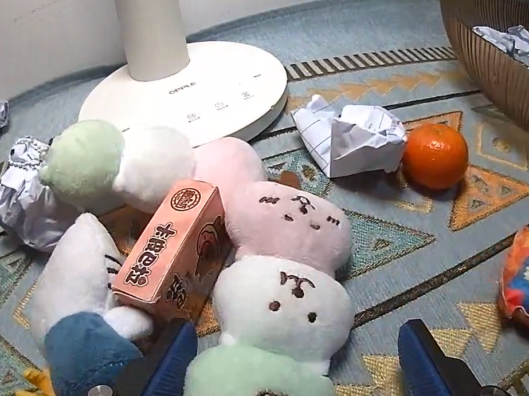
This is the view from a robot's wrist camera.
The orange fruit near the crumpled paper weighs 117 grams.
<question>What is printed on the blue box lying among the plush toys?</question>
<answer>The box is pink, with dark Asian characters.</answer>
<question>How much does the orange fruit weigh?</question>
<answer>The orange fruit weighs 117 grams.</answer>
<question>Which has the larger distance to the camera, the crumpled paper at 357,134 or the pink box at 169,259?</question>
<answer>crumpled paper</answer>
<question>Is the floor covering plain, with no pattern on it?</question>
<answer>No, it has a pattern of triangles and stripes.</answer>
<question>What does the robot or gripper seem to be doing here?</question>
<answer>It seems to be reaching toward the plush toys, perhaps to pick one up.</answer>
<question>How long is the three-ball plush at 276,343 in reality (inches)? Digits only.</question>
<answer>2.0</answer>
